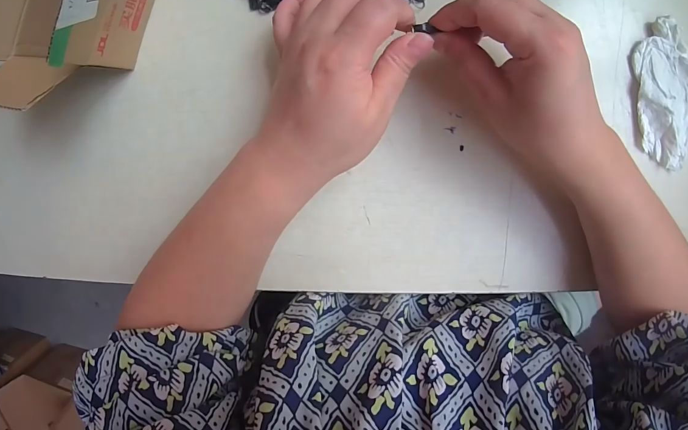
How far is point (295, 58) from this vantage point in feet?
0.614

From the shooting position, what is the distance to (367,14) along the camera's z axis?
16.3 cm

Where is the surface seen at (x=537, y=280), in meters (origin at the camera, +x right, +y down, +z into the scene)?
(0.155, 0.049, 0.269)

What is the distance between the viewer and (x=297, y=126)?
19.7 centimetres

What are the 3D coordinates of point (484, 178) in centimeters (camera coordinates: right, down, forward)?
(10.1, -2.8, 26.0)

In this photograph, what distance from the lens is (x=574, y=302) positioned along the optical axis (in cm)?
42.3

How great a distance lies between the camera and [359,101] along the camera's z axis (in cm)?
18.5

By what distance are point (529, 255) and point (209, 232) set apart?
0.233 m

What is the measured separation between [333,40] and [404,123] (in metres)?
0.100

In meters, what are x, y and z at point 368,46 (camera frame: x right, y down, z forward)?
(0.011, -0.083, 0.172)

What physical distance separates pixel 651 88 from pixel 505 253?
186mm

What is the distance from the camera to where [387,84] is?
18.9 cm

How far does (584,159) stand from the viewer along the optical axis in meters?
0.168

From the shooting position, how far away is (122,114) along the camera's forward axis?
0.935 ft

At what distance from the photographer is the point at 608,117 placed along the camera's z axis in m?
0.231

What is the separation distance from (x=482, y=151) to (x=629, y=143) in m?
0.130

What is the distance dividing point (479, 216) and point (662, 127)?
177 millimetres
